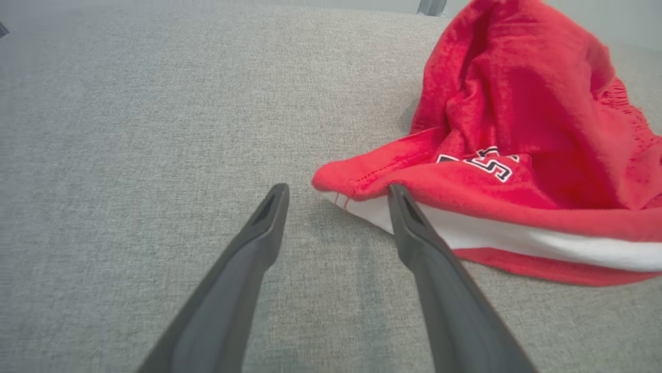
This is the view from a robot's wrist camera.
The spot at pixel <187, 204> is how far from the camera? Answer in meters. 0.141
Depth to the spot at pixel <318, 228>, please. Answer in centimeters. 14.1
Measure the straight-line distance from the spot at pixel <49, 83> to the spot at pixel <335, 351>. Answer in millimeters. 282
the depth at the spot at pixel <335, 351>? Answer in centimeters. 11.5
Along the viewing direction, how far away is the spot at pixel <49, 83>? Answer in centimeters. 18.8
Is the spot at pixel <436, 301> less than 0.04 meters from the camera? No
